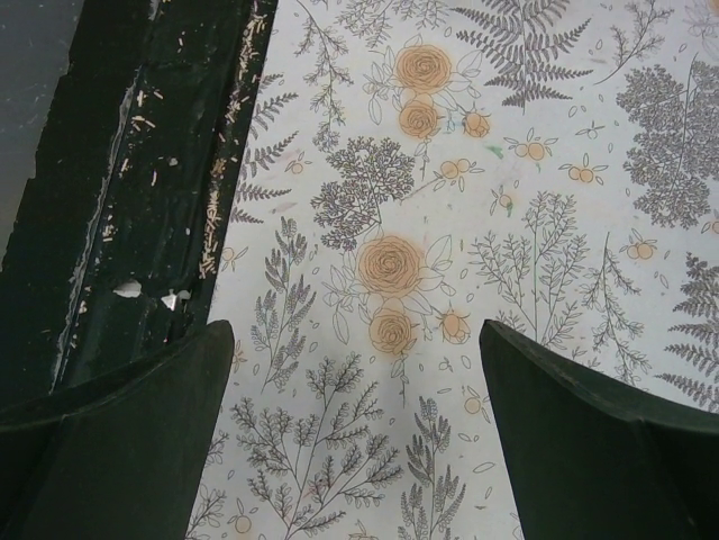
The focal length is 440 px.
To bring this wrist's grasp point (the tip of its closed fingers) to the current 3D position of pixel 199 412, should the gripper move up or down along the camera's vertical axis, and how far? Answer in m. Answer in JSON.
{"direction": "down", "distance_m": 0.018}

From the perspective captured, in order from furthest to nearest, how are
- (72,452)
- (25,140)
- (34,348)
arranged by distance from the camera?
(25,140) > (34,348) > (72,452)

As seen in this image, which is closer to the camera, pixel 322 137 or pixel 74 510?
pixel 74 510

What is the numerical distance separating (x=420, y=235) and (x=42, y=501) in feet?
0.804

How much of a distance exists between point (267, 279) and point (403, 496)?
152mm

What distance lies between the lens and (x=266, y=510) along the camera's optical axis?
25.0 cm

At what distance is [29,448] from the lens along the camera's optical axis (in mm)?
59

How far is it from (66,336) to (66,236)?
2.60 inches

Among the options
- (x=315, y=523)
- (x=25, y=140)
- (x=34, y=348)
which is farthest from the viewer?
(x=25, y=140)

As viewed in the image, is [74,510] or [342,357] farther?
[342,357]

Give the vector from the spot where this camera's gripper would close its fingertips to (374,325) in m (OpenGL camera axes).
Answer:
(0.010, -0.012, -0.123)

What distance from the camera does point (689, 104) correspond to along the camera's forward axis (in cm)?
30.3

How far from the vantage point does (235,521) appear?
0.249m

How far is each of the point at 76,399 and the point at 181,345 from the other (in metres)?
0.036

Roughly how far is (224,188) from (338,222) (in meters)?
0.090

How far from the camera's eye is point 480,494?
0.821ft

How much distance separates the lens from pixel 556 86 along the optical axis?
0.308m

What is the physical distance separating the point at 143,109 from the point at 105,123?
27 millimetres

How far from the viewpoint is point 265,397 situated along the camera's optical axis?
0.264 meters

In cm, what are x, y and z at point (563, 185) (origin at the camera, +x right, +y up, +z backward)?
(13.5, 6.0, -29.1)

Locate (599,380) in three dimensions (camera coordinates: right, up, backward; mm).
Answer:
(52, -23, -94)

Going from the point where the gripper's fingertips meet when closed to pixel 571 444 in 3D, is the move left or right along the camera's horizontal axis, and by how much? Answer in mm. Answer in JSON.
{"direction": "right", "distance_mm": 43}

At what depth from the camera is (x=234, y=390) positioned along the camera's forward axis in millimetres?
265

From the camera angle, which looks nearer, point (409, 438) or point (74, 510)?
point (74, 510)

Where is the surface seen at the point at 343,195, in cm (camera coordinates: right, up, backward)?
(-1.1, 5.3, -29.2)

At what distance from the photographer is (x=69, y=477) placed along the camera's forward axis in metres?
0.067

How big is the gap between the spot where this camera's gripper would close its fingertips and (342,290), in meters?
0.129
